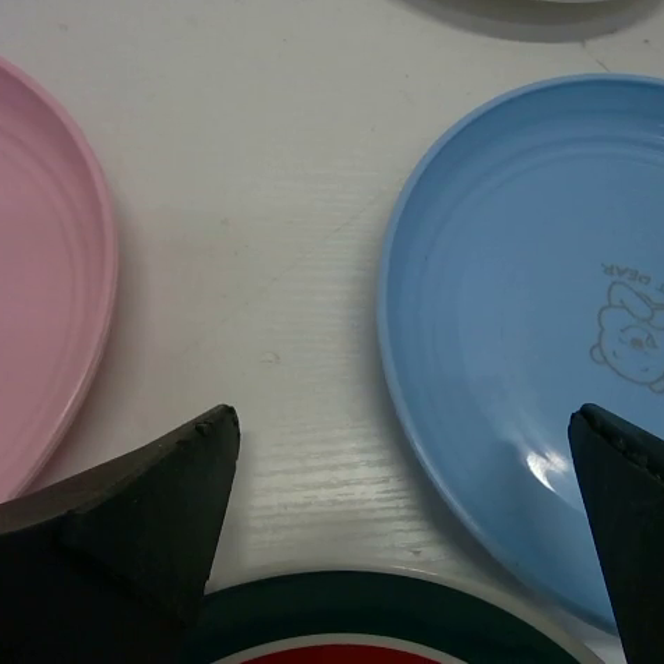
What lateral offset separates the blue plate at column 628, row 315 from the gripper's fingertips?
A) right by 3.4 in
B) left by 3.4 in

A

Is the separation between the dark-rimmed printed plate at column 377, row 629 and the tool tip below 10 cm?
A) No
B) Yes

B

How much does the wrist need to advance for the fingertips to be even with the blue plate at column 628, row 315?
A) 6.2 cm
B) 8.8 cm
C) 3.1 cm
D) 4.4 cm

A

